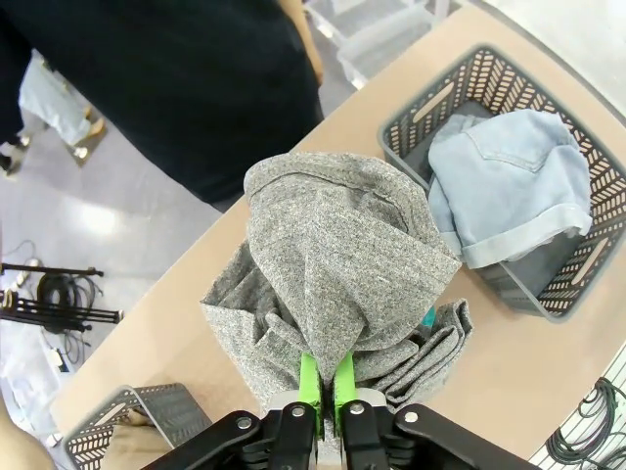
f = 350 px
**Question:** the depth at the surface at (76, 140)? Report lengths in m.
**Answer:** Approximately 1.622 metres

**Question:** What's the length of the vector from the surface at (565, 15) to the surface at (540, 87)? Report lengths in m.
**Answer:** Approximately 1.409 metres

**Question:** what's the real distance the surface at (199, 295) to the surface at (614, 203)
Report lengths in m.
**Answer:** Approximately 0.616 metres

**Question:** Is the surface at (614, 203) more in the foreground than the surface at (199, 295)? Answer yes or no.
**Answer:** Yes

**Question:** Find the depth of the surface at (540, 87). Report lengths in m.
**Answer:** Approximately 0.349 metres

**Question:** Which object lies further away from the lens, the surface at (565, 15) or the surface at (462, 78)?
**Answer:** The surface at (565, 15)

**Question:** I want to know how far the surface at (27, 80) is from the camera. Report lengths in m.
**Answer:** Approximately 1.135 metres

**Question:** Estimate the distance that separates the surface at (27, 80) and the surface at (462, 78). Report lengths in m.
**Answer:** Approximately 1.754 metres

